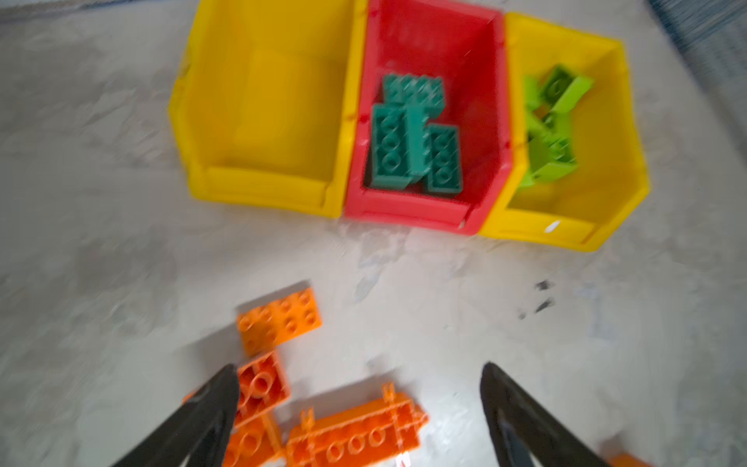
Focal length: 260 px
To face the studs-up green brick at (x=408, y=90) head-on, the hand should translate 5cm right and 8cm up.
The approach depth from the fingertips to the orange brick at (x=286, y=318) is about 10cm.
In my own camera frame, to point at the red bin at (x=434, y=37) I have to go up.
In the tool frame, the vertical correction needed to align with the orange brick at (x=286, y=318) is 7cm down.
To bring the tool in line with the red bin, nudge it right.
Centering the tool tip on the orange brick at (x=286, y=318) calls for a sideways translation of 6cm left.
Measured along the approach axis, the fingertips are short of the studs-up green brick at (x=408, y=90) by 22cm.
